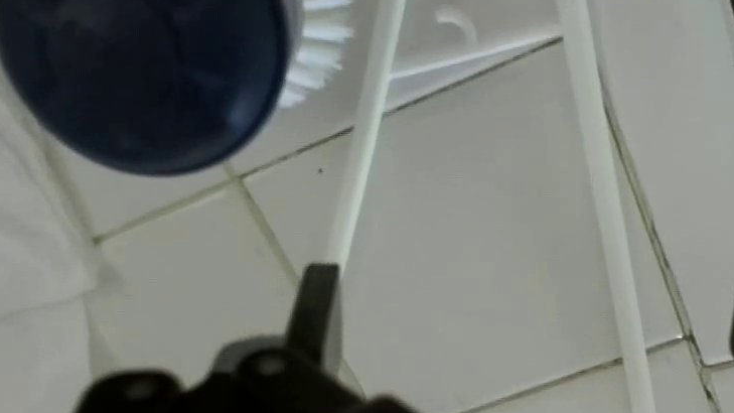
What's the z-distance of point column 200, row 6 from the camera?
A: 25.5 centimetres B: 13.5 centimetres
B
Any idea how far point column 462, row 155 is from point column 254, row 90?
A: 6.1 centimetres B: 9.5 centimetres
B
Depth order question: does point column 79, row 92 come after point column 329, row 392 going away from the camera?
A: No B: Yes
B
At what distance from the camera does point column 462, row 155 appear?
A: 22.3 centimetres B: 34.8 centimetres
A
Tell me which of point column 397, row 371 and point column 355, row 106 is more distant from the lens.
A: point column 355, row 106 B: point column 397, row 371
B
distance from point column 329, row 392 to point column 355, row 106?
A: 8.5 centimetres B: 18.1 centimetres C: 12.4 centimetres D: 5.8 centimetres
C
